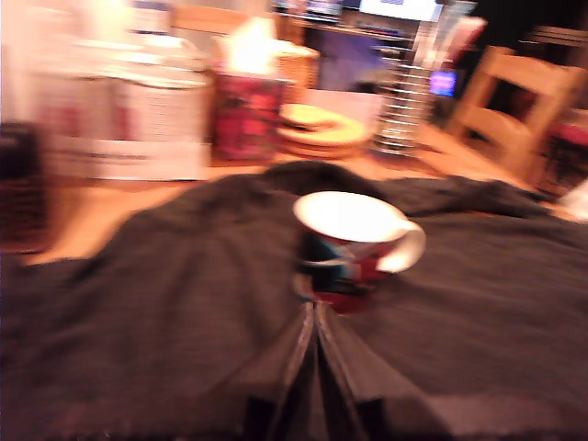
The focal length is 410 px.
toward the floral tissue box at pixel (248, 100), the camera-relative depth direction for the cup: farther
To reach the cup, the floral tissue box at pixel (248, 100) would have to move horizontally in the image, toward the right.
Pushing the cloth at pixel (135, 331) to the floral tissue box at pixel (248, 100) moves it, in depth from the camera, farther
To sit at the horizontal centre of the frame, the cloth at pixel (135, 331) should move right.
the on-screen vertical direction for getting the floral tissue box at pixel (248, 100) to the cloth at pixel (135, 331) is down
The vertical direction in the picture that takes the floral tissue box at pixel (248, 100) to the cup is down.
